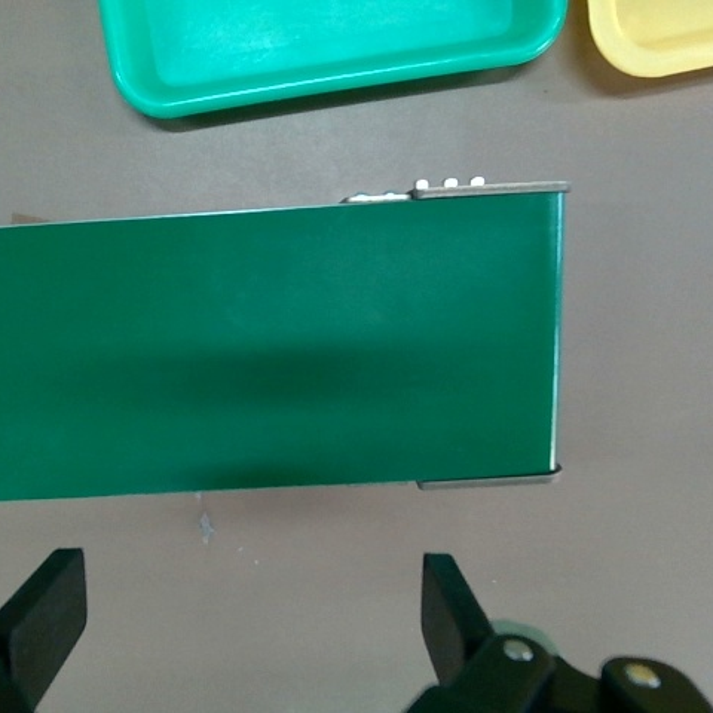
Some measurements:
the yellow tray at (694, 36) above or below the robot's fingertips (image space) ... above
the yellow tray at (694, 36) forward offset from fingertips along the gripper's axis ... 7.2 in
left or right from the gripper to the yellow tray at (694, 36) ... right
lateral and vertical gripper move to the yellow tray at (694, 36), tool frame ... right by 9.4 in, up by 8.8 in
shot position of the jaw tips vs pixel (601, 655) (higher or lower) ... higher
